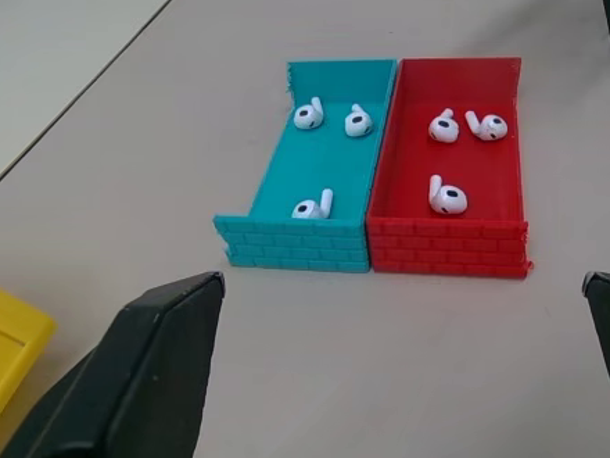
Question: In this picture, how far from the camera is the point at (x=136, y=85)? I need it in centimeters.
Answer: The point at (x=136, y=85) sits about 41.1 centimeters away.

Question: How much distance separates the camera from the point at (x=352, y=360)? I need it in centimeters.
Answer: Estimated at 21.7 centimeters.

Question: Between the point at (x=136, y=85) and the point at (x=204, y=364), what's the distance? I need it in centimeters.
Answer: About 35.5 centimeters.

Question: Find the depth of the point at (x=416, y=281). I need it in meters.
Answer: Roughly 0.241 meters from the viewpoint.

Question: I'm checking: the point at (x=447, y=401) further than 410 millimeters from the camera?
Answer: No.

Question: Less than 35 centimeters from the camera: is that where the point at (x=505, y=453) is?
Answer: Yes.

